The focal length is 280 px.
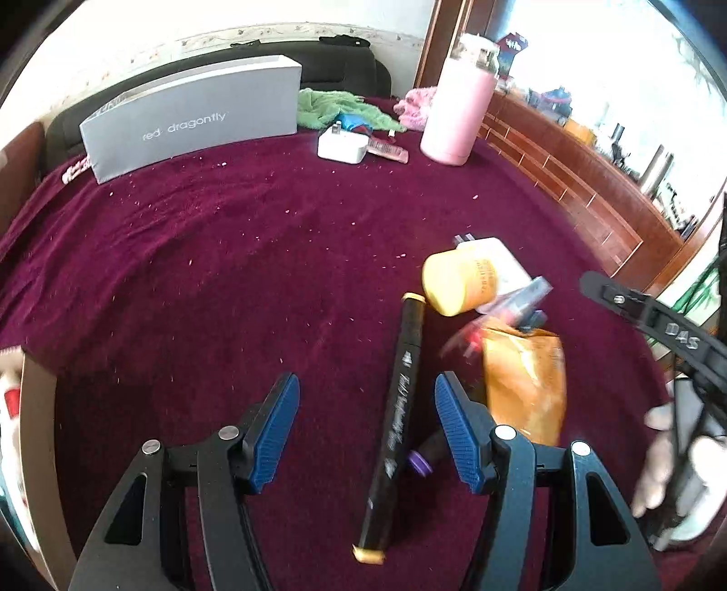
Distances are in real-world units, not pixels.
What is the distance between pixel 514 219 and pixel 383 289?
198 mm

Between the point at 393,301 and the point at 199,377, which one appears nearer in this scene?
the point at 199,377

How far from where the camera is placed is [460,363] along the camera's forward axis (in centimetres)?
15.7

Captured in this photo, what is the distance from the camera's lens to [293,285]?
0.17 m

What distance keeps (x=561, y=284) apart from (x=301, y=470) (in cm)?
26.6

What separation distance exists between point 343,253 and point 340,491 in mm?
149

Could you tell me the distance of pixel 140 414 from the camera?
10.5cm

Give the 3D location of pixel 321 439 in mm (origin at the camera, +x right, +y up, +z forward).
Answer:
(-21, -63, 122)

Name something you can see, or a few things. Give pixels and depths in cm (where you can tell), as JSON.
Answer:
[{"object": "orange foil sachet", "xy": [527, 387], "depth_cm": 11.1}, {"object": "white square charger", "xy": [500, 263]}, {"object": "grey rectangular box", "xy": [191, 118], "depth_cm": 21.7}, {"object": "maroon velvet table", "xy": [227, 272], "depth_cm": 16.7}]

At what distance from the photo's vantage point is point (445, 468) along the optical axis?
12.1cm

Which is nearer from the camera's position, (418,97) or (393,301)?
(393,301)

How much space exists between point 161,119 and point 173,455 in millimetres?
339

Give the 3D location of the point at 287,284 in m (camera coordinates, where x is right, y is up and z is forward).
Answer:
(-0.048, 0.014, 0.170)

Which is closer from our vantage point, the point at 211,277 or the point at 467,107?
the point at 211,277

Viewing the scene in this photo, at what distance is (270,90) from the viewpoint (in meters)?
0.23

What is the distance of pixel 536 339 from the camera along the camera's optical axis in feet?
0.41

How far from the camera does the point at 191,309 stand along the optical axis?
0.15m

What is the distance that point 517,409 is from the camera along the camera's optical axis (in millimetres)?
112
